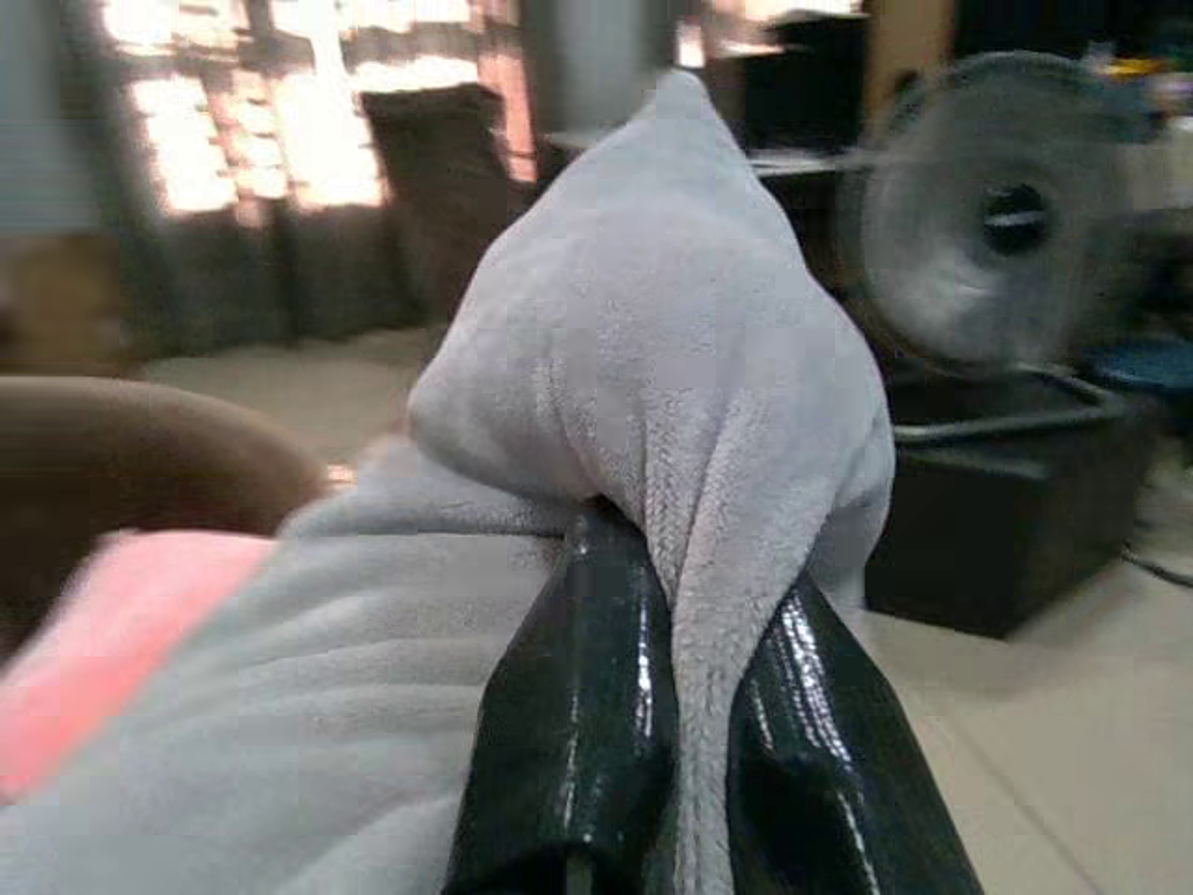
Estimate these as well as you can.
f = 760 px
Suppose the picture is rotated 270 degrees counterclockwise. Is the round silver fan then in the bottom or top half?
Answer:
Bottom.
Would cropping away the left half of this picture keep the round silver fan in view?
Answer:
Yes.
